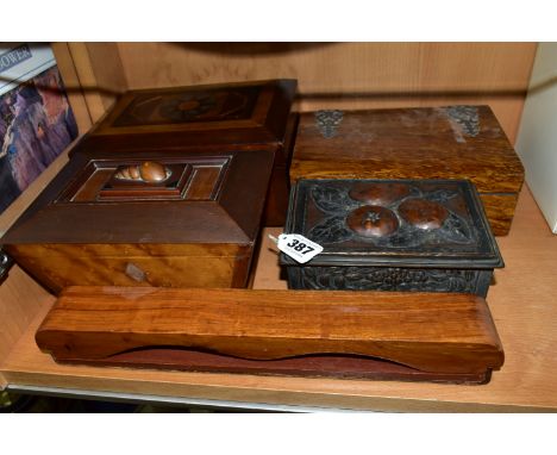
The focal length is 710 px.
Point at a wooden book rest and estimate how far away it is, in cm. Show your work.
Position in the image: (275, 334)
Endpoints: (43, 323), (500, 344)
Size in the image = √((500 − 43)² + (344 − 323)²) = 457 px
True size ≈ 41.7 cm
Depth = focal length × true size ÷ size in the image = 710 × 41.7 ÷ 457 = 64.8 cm
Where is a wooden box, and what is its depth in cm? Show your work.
Position in the image: (414, 151)
Endpoints: (298, 135), (521, 166)
Size in the image = √((521 − 298)² + (166 − 135)²) = 225 px
True size ≈ 24.9 cm
Depth = focal length × true size ÷ size in the image = 710 × 24.9 ÷ 225 = 78.6 cm
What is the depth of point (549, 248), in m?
0.80
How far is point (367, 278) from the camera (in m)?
0.68
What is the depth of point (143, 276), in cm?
69.6
